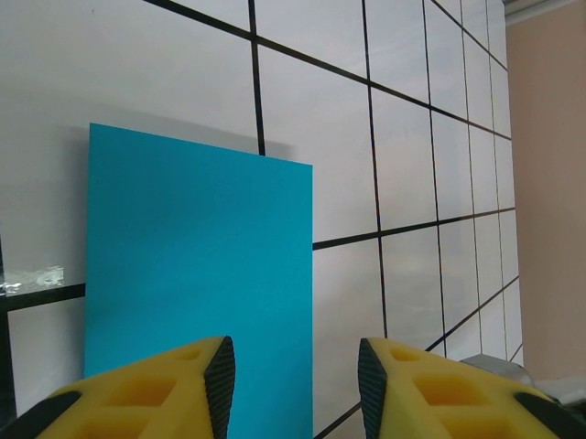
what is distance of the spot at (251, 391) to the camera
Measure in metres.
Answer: 0.148 metres from the camera.
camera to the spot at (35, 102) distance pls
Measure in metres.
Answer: About 0.103 metres.
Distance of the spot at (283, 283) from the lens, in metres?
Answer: Estimated at 0.160 metres.
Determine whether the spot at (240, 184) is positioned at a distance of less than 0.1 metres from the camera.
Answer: No.
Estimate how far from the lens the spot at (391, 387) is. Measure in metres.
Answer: Roughly 0.066 metres from the viewpoint.
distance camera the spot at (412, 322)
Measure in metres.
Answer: About 0.272 metres from the camera.
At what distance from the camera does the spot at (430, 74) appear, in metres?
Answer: About 0.316 metres from the camera.
